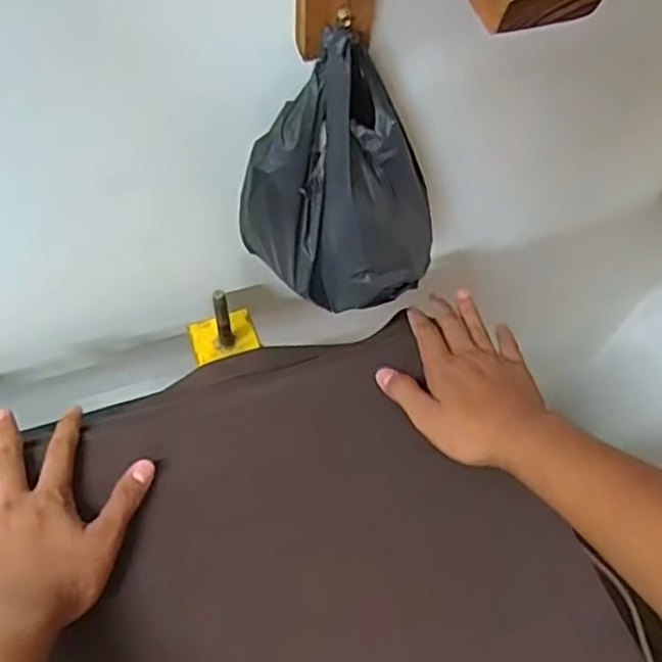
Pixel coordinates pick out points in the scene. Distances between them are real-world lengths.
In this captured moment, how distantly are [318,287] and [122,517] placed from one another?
9.21 inches

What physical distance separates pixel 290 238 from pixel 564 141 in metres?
0.409

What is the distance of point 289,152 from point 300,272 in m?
0.103

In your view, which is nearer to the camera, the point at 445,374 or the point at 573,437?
the point at 573,437

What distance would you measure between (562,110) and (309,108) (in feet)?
1.316

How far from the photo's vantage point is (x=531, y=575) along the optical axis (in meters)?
0.521

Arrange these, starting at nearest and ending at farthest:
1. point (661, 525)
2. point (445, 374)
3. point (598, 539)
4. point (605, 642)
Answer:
point (661, 525)
point (598, 539)
point (605, 642)
point (445, 374)

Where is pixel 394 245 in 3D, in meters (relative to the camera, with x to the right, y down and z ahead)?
(0.049, -0.065, 0.529)

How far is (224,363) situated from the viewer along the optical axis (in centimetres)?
62.2

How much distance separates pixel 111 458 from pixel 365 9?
37.8cm

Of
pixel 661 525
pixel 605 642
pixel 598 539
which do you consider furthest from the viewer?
pixel 605 642

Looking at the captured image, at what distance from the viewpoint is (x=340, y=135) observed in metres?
0.474

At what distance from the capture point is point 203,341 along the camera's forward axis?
63.1 centimetres

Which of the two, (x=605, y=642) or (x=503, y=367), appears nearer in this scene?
(x=605, y=642)

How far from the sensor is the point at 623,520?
403 millimetres

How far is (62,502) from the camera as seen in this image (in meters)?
0.497

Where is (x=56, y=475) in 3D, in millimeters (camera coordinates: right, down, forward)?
(-202, 107, 511)

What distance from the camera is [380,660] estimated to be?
507 millimetres

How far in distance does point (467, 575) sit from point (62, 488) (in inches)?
12.22

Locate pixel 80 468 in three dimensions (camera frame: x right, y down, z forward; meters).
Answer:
(-0.196, 0.107, 0.541)

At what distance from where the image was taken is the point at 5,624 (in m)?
0.396

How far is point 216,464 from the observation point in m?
0.564

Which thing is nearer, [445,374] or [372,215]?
[372,215]
